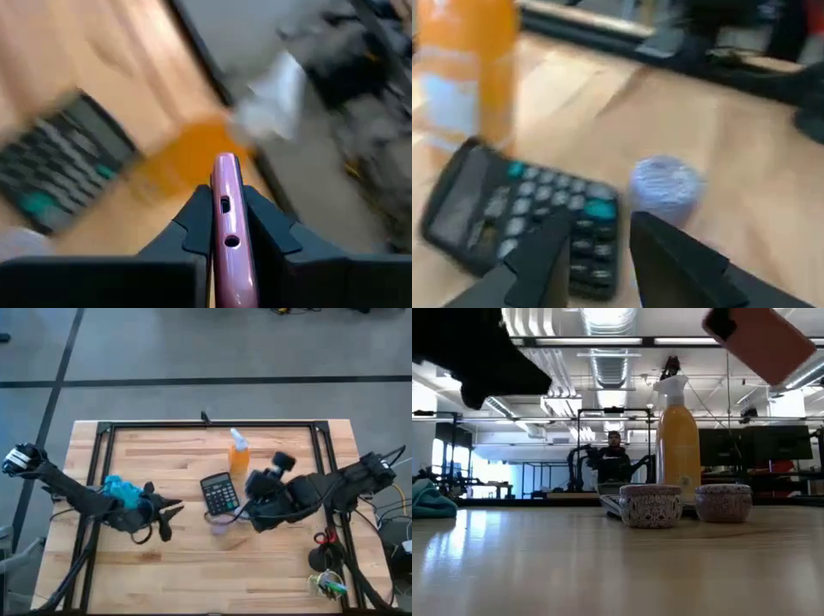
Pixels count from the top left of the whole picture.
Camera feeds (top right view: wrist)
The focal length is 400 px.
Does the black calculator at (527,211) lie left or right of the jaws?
left
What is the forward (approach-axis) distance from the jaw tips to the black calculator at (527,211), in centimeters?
18.2 centimeters
